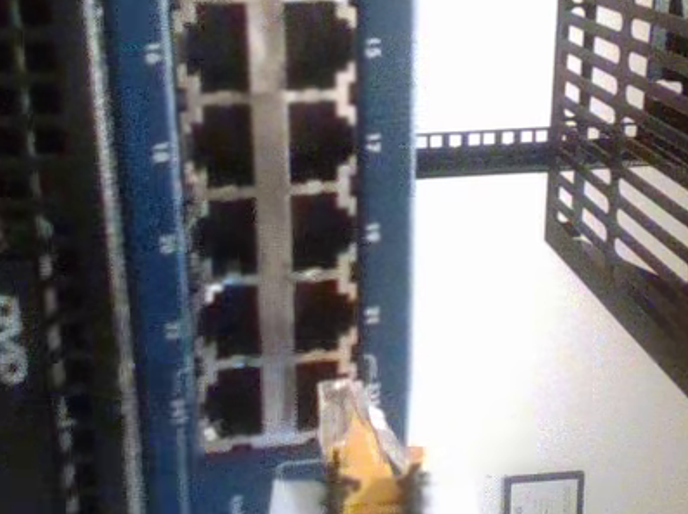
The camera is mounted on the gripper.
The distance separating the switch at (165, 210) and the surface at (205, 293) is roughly 1.5 cm.
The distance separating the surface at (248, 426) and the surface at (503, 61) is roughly 135.7 cm.
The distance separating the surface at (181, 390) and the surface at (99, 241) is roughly 3.0 cm.
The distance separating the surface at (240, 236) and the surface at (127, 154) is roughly 2.1 cm.
